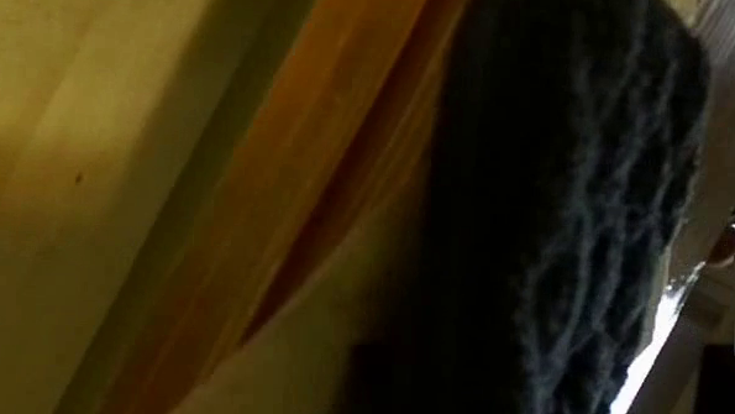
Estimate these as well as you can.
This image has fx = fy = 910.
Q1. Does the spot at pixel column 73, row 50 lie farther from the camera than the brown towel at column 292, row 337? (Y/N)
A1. Y

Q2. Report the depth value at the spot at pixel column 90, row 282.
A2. 327 millimetres

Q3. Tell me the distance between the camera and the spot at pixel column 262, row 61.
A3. 350 millimetres

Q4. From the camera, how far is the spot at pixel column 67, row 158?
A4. 299 millimetres

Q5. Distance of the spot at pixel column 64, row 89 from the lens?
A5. 288 millimetres

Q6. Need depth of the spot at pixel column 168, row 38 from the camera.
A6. 315 millimetres

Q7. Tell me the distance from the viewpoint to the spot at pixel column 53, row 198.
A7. 300 millimetres

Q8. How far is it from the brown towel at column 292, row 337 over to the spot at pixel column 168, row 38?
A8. 185 millimetres

